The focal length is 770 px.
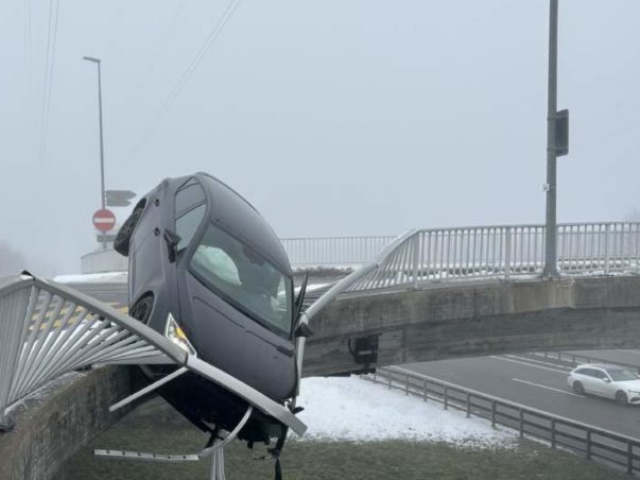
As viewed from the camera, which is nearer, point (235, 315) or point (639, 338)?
point (235, 315)

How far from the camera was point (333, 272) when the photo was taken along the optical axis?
79.4ft

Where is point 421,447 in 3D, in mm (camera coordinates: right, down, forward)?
(2974, 6101, 22486)

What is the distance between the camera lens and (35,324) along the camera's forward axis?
5419 millimetres

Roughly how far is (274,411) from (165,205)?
11.3 ft

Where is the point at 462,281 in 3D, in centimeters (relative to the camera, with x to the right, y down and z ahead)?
(283, 86, 1569)

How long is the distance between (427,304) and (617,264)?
4.46 metres

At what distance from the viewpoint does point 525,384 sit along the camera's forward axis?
114 ft

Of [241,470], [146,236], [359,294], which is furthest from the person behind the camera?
[241,470]

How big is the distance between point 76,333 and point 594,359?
4179 centimetres

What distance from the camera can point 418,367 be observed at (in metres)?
41.7

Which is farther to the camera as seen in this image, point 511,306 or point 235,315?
point 511,306

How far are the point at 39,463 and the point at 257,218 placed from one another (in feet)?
16.8

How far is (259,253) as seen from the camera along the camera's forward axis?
9390 millimetres

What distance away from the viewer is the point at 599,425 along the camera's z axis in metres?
26.8

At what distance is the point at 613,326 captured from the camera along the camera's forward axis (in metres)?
16.3

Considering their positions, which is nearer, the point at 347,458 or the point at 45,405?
the point at 45,405

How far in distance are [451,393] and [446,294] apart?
17.0 metres

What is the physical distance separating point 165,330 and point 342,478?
12461mm

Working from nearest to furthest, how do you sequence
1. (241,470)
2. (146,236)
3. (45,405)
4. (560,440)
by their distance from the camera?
(45,405) < (146,236) < (241,470) < (560,440)

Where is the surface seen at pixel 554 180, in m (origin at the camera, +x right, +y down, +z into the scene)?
(4.40, -1.11, 15.11)

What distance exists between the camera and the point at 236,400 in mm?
7619

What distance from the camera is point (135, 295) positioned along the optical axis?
9205mm
